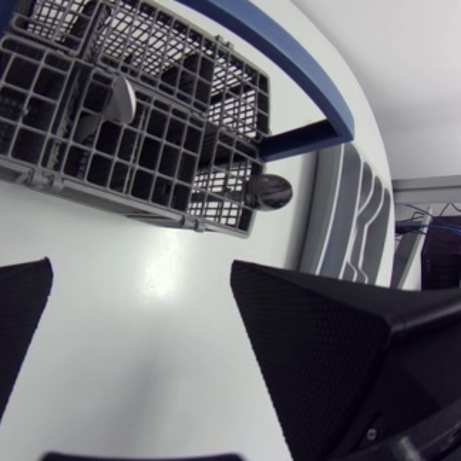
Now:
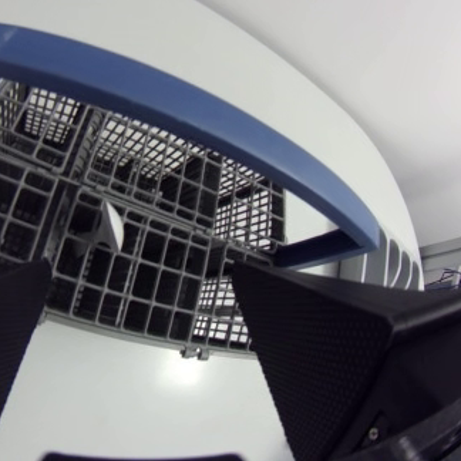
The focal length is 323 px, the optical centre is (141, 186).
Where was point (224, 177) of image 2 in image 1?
[216, 74]
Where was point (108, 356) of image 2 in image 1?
[104, 242]
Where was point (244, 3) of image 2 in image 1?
out of view
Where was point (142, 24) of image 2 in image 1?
out of view
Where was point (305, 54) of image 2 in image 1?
out of view
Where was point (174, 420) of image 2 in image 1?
[163, 309]
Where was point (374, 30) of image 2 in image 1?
out of view
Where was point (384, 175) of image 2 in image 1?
[363, 104]
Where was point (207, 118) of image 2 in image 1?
[221, 1]
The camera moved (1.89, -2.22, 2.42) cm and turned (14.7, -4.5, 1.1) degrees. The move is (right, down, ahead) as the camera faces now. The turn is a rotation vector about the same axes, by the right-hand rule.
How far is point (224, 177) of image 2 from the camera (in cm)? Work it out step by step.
In image 1: (216, 74)
Lens distortion: too large to triangulate
Estimated depth ≈ 22.5 cm
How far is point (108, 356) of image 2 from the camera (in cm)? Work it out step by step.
In image 1: (104, 242)
Lens distortion: too large to triangulate
Estimated depth ≈ 26.3 cm
